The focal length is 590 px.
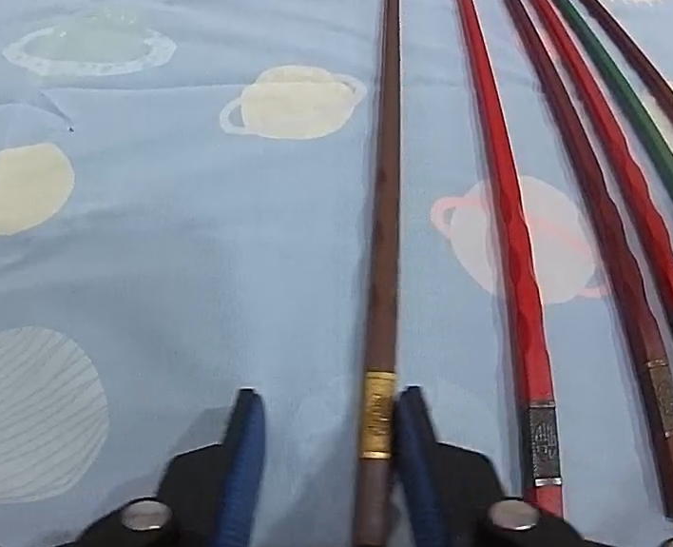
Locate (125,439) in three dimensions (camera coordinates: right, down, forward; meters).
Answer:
(-0.049, 0.039, 0.126)

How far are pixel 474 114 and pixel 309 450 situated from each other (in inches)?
4.48

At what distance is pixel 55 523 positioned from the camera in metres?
0.115

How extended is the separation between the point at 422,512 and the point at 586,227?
102mm

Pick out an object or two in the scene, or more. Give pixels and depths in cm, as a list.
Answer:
- blue planet-print tablecloth (135,166): 16.4 cm
- brown chopstick (385,205): 15.6 cm
- red chopstick (503,205): 15.7 cm

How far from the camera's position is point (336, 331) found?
141mm

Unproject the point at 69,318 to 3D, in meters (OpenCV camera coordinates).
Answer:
(-0.069, 0.012, 0.140)

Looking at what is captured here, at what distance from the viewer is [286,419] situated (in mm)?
130

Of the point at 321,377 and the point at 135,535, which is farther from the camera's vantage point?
the point at 321,377

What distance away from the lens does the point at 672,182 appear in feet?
0.532

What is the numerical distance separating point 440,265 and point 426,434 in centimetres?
5.5

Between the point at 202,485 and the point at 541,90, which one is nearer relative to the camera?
the point at 202,485

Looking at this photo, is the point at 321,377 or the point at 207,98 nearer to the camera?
the point at 321,377

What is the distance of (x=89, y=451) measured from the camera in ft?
0.407

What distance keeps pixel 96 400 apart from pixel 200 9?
0.492ft

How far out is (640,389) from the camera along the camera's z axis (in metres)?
0.132

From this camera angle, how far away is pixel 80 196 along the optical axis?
0.520 ft

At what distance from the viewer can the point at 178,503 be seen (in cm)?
8.6
